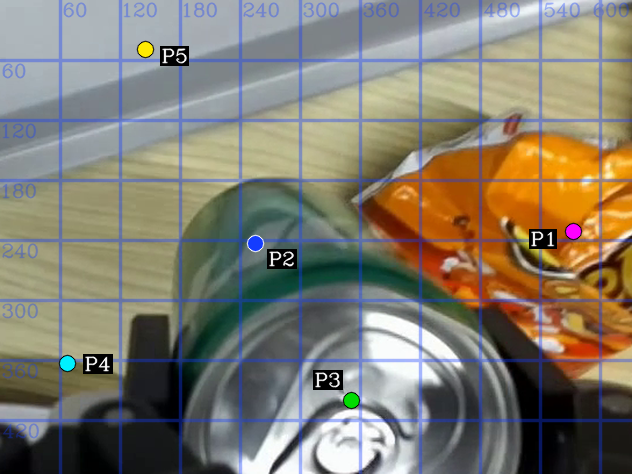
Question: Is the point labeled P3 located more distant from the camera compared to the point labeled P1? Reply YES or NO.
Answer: NO

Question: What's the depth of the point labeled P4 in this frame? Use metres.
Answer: 0.292 metres or so.

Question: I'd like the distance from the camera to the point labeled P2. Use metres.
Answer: It's 0.166 metres away.

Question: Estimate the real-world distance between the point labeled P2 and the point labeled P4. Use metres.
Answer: Looks like 0.154 metres.

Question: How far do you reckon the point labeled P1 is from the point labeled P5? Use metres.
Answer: About 0.141 metres.

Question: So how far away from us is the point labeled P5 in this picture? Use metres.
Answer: It's roughly 0.267 metres from the lens.

